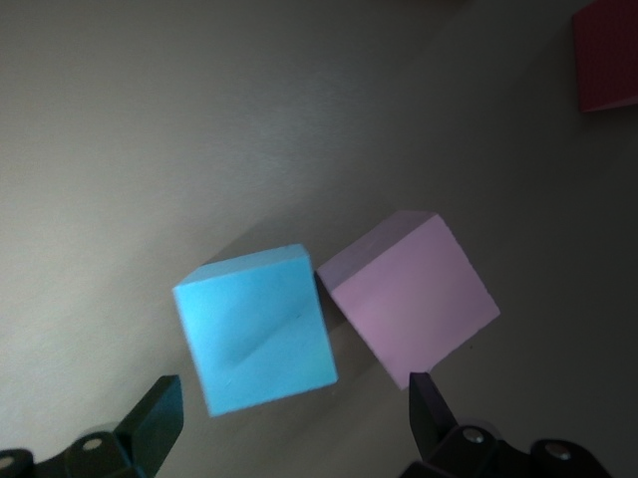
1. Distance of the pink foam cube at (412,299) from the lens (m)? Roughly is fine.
0.17 m
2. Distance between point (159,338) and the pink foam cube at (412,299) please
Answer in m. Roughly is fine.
0.14 m
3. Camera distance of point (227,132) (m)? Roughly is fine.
0.21 m
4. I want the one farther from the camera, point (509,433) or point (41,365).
Point (509,433)
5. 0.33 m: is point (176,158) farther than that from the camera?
No
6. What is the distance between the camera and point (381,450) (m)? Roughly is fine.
0.24 m
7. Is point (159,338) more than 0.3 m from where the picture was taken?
No
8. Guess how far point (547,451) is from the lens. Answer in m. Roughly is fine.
0.10 m
